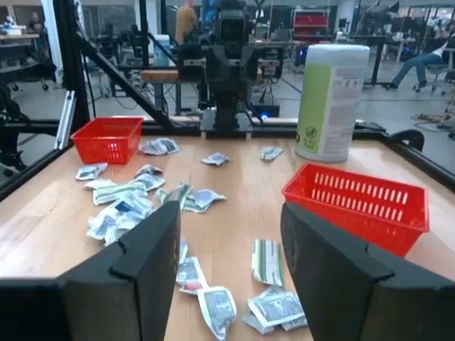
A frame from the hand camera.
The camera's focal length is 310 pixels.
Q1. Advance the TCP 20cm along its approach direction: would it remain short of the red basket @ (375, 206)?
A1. Yes.

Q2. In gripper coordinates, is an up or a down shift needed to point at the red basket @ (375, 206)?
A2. Down.

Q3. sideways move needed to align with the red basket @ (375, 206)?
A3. 22.2cm right.

